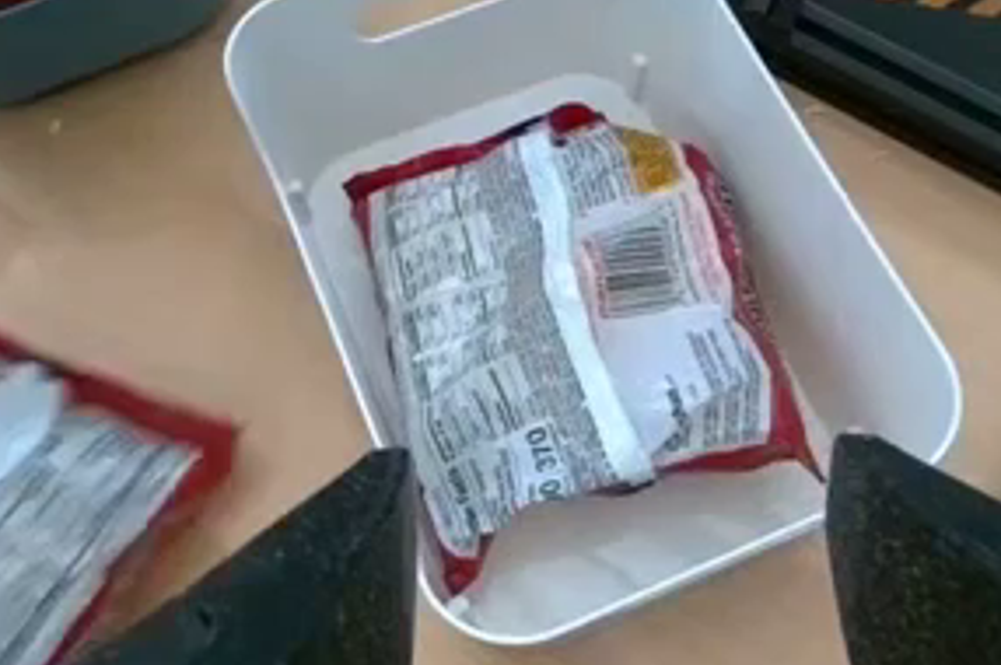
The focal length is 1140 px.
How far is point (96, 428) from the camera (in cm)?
32.7
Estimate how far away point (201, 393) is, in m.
0.365
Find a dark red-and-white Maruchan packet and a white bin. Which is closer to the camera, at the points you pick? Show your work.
Dark red-and-white Maruchan packet: at (593, 376), depth ≈ 30.9 cm
White bin: at (607, 33), depth ≈ 38.7 cm
Depths: 30.9 < 38.7
Closer: dark red-and-white Maruchan packet
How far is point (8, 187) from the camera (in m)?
0.398
